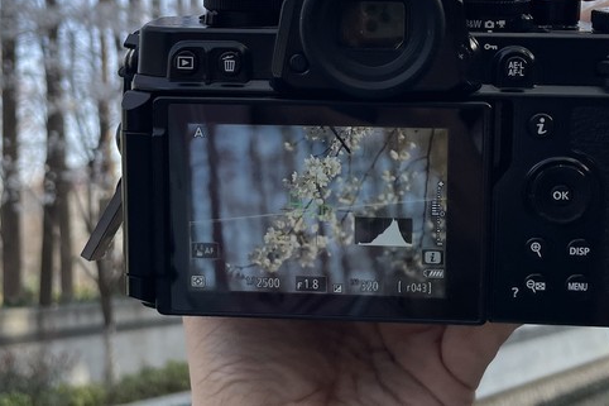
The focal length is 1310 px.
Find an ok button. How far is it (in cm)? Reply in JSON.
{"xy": [560, 190], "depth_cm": 34.0}
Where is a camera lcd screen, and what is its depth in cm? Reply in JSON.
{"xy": [326, 209], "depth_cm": 33.4}
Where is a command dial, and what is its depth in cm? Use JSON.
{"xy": [244, 0], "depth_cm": 34.1}
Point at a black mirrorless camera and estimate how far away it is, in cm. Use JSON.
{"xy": [397, 147], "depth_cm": 33.0}
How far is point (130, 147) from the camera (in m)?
0.336
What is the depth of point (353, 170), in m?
0.332
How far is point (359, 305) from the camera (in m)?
0.339
